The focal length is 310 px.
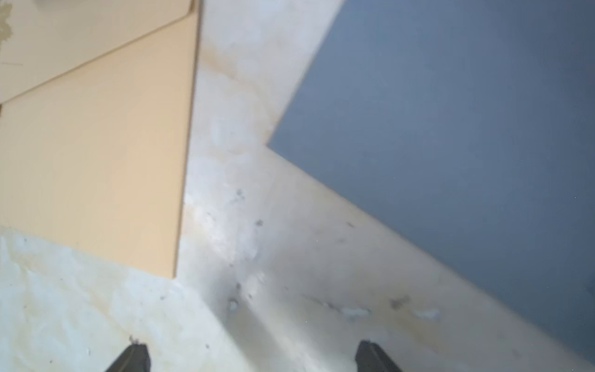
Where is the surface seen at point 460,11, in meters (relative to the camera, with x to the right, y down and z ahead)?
(0.044, -0.044, 0.090)

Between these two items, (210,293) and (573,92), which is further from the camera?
(210,293)

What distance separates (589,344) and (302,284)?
7.6cm

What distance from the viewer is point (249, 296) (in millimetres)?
111

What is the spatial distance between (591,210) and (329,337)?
0.255ft

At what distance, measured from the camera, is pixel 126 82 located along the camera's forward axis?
0.111 meters

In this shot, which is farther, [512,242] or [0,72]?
[0,72]

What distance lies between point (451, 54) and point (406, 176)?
34mm

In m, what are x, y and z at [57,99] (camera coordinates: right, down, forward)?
(-0.102, -0.034, 0.118)

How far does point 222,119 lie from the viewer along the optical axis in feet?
0.348

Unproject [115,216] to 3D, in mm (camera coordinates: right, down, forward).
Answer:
(-75, 12, 119)

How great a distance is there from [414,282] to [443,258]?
0.035ft

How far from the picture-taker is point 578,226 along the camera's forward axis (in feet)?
0.301

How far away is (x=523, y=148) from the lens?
9.2 cm

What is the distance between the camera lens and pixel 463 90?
9.2 cm

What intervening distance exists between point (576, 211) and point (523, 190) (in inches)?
0.48

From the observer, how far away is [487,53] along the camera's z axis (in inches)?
3.56

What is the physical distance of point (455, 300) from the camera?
0.326 ft

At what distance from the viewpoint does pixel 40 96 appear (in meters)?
0.119

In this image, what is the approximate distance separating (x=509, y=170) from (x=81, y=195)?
15.0 cm
